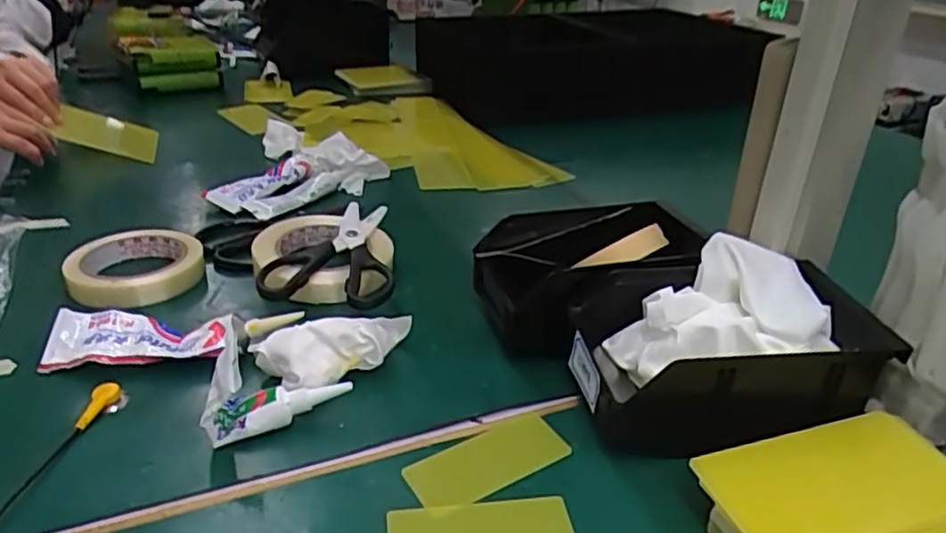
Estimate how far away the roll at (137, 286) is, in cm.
57.9
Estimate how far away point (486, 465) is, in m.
0.394
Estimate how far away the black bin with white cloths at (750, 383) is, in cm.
43.0
